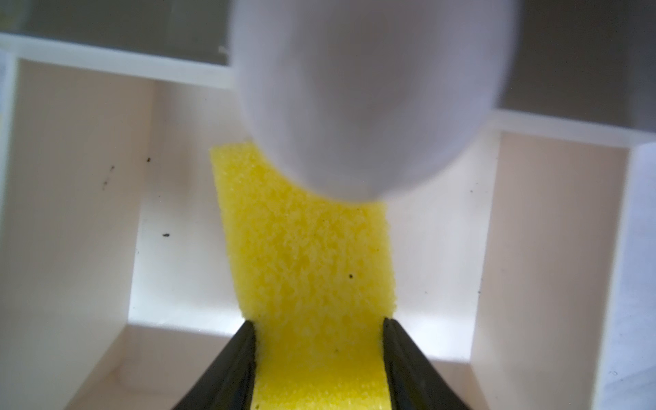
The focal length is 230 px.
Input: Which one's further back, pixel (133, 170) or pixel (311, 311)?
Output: pixel (133, 170)
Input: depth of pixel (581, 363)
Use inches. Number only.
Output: 3.1
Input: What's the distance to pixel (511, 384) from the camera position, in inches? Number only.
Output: 4.0
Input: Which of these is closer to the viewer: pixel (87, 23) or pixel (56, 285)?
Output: pixel (87, 23)
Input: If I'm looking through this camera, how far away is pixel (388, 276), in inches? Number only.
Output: 3.7
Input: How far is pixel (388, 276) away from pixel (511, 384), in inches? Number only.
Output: 2.9
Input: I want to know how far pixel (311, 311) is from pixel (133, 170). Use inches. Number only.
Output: 4.2
